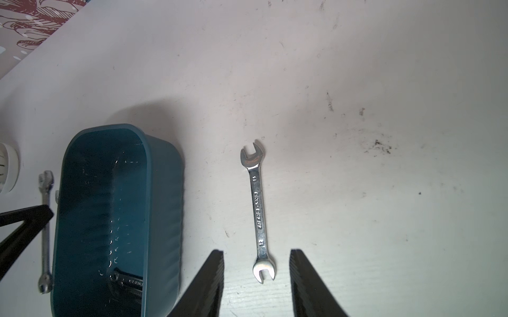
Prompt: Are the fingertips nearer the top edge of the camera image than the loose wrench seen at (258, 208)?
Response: No

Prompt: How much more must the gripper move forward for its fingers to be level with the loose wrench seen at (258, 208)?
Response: About 10.2 centimeters

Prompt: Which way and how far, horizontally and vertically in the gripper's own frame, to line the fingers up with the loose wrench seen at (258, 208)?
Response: Right 0.4 centimeters, down 5.8 centimeters

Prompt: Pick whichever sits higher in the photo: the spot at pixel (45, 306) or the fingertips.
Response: The fingertips

